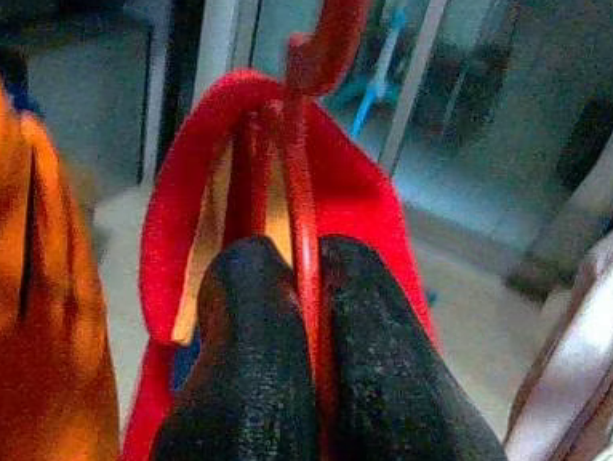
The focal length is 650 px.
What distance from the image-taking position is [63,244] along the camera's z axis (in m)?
0.356

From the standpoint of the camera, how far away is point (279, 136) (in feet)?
0.346

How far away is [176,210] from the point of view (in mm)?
152

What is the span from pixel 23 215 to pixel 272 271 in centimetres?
25.9

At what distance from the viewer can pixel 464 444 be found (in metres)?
0.062

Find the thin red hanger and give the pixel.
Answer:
(304,175)

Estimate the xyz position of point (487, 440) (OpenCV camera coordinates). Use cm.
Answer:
(1.7, 2.0, 6.4)

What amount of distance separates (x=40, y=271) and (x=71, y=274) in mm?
30

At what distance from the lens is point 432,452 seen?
0.060 metres

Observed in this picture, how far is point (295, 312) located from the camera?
76mm

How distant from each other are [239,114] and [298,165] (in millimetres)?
46

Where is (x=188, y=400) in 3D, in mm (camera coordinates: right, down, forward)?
(-12, 17, 65)

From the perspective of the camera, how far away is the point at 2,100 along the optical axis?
0.898 feet

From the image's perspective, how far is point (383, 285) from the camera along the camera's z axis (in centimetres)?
8.1

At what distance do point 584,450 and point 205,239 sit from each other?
220 millimetres
